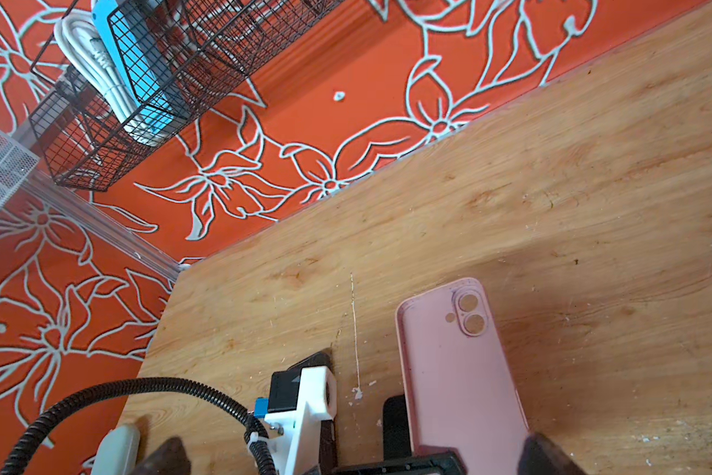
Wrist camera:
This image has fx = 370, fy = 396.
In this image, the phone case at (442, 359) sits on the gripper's right.
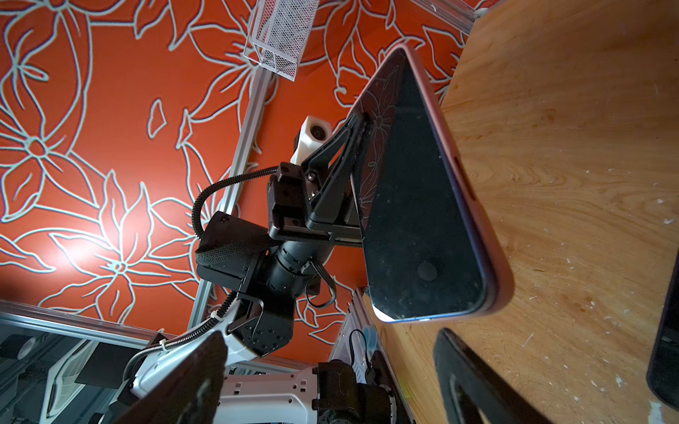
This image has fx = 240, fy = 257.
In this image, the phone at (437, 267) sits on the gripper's right.
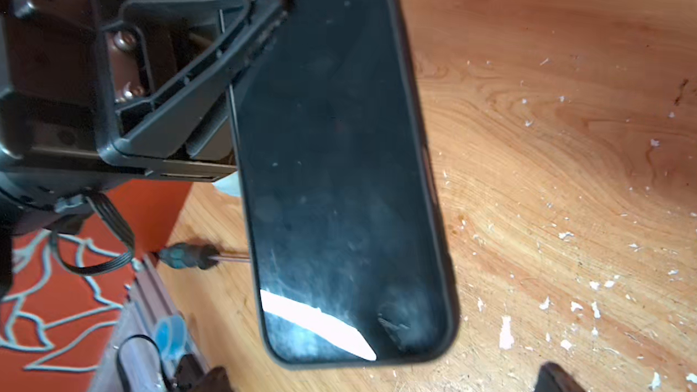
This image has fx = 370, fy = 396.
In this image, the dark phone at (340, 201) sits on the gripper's left.
